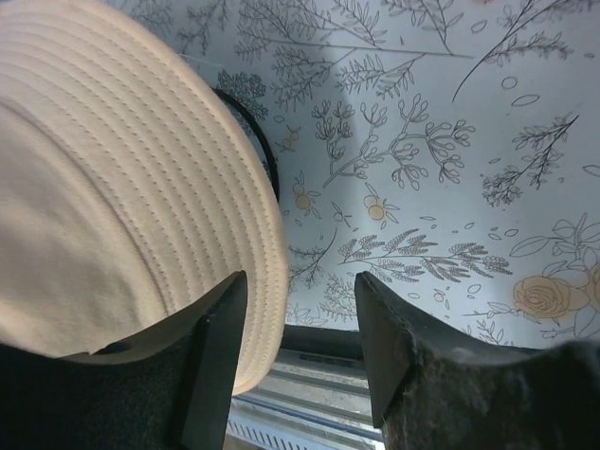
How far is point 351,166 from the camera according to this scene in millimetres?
242

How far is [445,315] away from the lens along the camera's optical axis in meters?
0.239

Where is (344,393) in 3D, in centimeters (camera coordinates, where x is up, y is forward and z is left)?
(-14.6, 31.9, -3.9)

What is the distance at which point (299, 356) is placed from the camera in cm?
34.8

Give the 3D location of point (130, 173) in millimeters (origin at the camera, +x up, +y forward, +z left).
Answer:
(21, 149, 68)

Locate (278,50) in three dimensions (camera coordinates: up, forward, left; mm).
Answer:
(115, 244, 14)

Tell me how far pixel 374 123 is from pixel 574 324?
157 millimetres

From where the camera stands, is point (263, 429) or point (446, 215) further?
point (263, 429)

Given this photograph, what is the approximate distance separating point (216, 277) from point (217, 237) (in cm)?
1.9

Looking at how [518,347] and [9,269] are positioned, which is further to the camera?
[518,347]

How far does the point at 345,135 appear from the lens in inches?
9.32

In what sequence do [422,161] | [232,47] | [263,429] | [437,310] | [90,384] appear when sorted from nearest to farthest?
[90,384] < [422,161] < [437,310] < [232,47] < [263,429]

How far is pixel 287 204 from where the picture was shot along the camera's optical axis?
28.3cm

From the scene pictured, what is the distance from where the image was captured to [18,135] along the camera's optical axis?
0.144 m

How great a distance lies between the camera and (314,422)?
1.171ft

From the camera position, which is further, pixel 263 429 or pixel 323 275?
pixel 263 429

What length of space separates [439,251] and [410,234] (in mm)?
20

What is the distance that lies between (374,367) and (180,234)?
95 mm

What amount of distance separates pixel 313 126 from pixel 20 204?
169 mm

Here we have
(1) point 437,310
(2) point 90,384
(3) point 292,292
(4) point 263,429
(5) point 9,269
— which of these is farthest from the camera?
(4) point 263,429

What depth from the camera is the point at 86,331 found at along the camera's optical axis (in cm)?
14.9

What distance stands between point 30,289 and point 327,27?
201mm

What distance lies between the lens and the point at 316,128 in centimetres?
24.7
